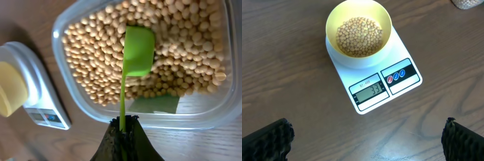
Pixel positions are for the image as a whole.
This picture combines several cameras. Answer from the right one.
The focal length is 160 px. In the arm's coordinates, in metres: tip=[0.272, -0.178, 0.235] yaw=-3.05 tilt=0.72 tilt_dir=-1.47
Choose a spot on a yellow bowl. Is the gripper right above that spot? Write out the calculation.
Yellow bowl: pixel (359, 37)
Where the gripper would land: (368, 120)
Offset right in the picture: about -0.020 m
Offset up in the picture: about 0.161 m
Picture right, in the arm's axes = (cos(yaw), sin(yaw)) = (cos(-3.05), sin(-3.05)) = (-0.996, -0.091)
Picture up, in the arm's axes = (-sin(yaw), cos(yaw)) = (0.091, -0.996)
Move = offset right * picture right + offset up * picture up = -0.020 * (-0.996, -0.091) + 0.161 * (0.091, -0.996) = (0.035, -0.159) m
New position = tip + move = (0.272, -0.178) + (0.035, -0.159) = (0.307, -0.337) m
Length of the move = sqrt(0.035^2 + (-0.159)^2) = 0.163 m
Lined up (within 0.02 m)? 0.163 >= 0.02, so no
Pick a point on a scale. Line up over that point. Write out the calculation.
Scale: pixel (416, 79)
Where the gripper would land: (368, 120)
Offset right in the picture: about 0.099 m
Offset up in the picture: about 0.085 m
Picture right, in the arm's axes = (cos(yaw), sin(yaw)) = (cos(-3.05), sin(-3.05)) = (-0.996, -0.091)
Picture up, in the arm's axes = (-sin(yaw), cos(yaw)) = (0.091, -0.996)
Move = offset right * picture right + offset up * picture up = 0.099 * (-0.996, -0.091) + 0.085 * (0.091, -0.996) = (-0.091, -0.094) m
New position = tip + move = (0.272, -0.178) + (-0.091, -0.094) = (0.181, -0.272) m
Length of the move = sqrt((-0.091)^2 + (-0.094)^2) = 0.131 m
Lined up before the move (within 0.02 m)? 0.131 >= 0.02, so no
